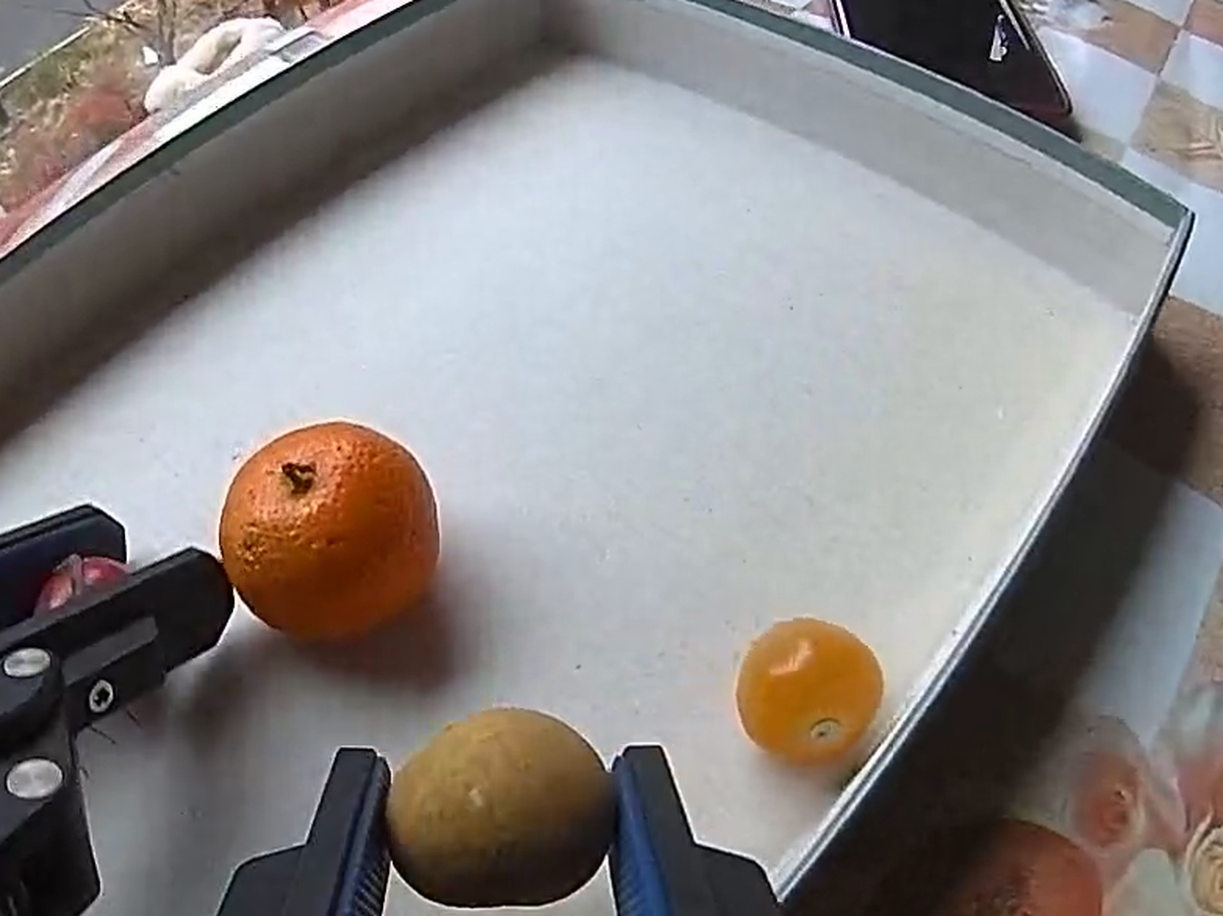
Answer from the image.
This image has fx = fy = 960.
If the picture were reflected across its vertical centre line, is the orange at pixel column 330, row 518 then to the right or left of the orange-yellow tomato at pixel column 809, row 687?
right
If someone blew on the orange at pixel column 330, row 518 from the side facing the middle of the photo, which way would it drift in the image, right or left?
left
